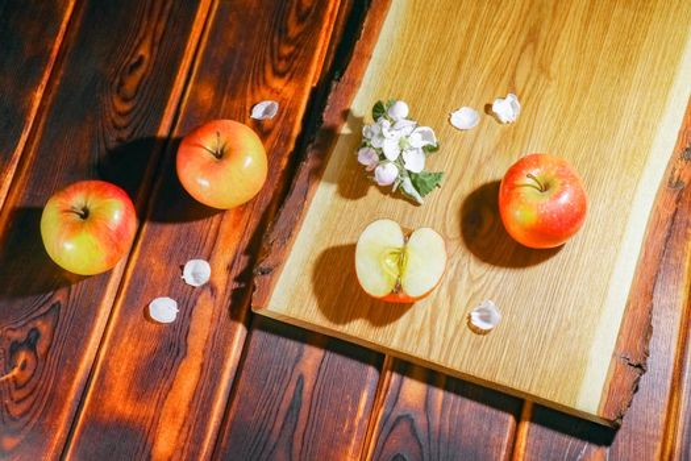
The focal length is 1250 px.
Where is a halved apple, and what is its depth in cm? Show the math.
Location: (399, 261)
Endpoints: (356, 256), (445, 268)
Span in the image = sqrt((445 - 356)^2 + (268 - 256)^2) = 90 px
Real span ≈ 6.8 cm
Depth = focal length * real span / span in the image = 1250 * 6.8 / 90 = 94.4 cm
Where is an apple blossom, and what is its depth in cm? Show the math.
Location: (399, 150)
Endpoints: (375, 104), (421, 202)
Span in the image = sqrt((421 - 375)^2 + (202 - 104)^2) = 108 px
Real span ≈ 8.2 cm
Depth = focal length * real span / span in the image = 1250 * 8.2 / 108 = 94.9 cm
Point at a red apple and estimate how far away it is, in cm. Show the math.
Location: (88, 227)
Endpoints: (50, 256), (128, 196)
Span in the image = sqrt((128 - 50)^2 + (256 - 196)^2) = 98 px
Real span ≈ 7.6 cm
Depth = focal length * real span / span in the image = 1250 * 7.6 / 98 = 96.9 cm
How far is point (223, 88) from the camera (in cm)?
105.7
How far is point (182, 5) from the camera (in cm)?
108.5
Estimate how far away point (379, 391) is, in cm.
98.2
